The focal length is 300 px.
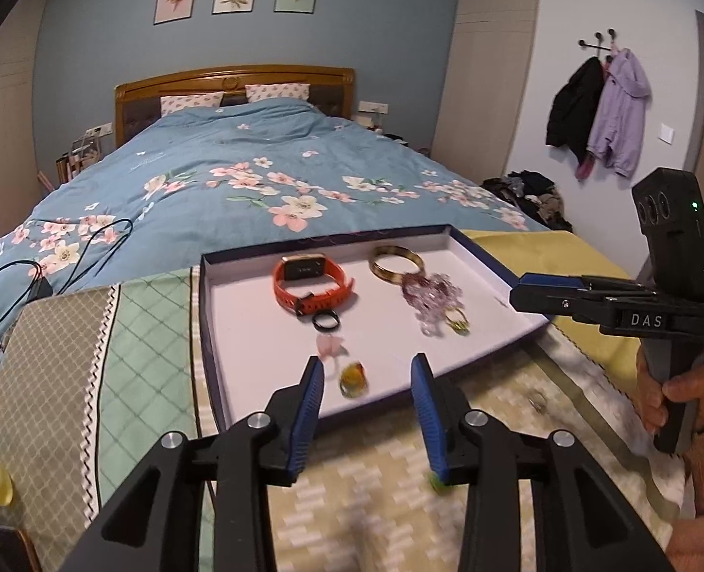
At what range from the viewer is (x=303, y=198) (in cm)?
61.4

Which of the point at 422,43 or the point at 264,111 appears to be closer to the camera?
the point at 264,111

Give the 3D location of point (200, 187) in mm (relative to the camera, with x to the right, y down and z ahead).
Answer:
(-329, -211, 563)

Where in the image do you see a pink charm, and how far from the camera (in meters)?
[329, 347], 0.221 meters

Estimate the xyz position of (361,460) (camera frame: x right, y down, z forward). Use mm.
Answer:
(4, 105, 159)

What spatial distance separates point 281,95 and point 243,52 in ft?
1.75

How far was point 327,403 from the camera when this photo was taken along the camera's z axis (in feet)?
0.62

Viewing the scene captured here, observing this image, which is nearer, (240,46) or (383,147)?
(383,147)

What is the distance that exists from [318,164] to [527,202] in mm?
1202

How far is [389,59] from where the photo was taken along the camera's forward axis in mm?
1910

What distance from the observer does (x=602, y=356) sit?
23.5 cm

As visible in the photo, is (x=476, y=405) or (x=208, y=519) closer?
(x=208, y=519)

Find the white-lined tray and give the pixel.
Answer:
(227, 343)

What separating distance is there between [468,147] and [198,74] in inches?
84.22

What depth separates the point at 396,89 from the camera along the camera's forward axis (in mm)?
2102

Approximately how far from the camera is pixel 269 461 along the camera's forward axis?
0.213ft

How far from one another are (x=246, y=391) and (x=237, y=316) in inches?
3.01

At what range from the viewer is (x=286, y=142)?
1.25 m

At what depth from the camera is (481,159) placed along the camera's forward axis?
79.23 inches
